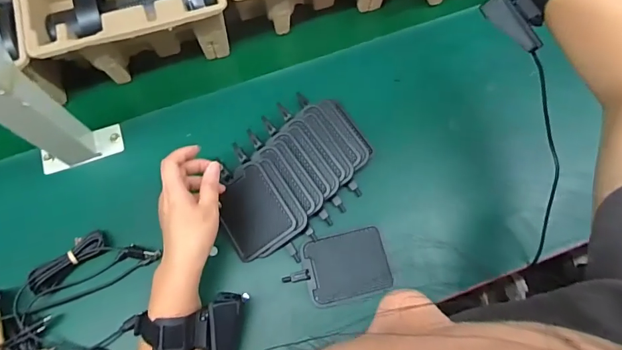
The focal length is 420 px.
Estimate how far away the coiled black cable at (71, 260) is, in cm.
47.4
